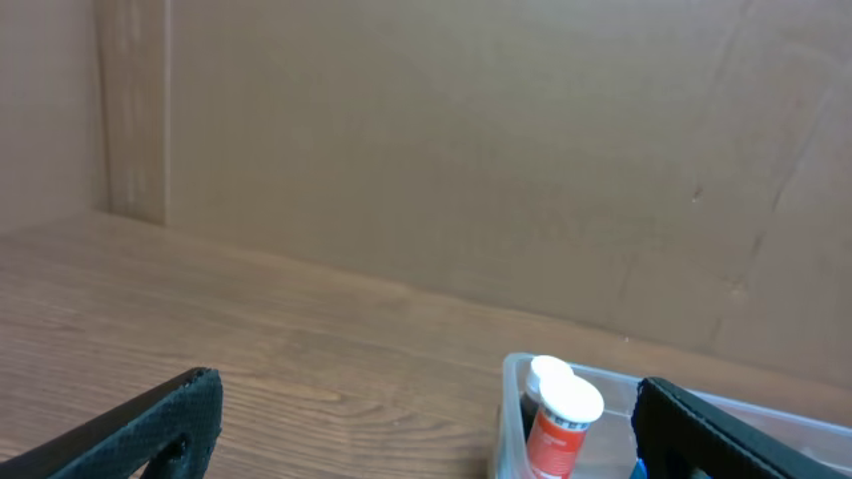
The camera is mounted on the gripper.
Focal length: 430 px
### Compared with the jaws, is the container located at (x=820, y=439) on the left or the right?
Right.

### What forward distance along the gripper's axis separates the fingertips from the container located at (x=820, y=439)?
16.1 centimeters.

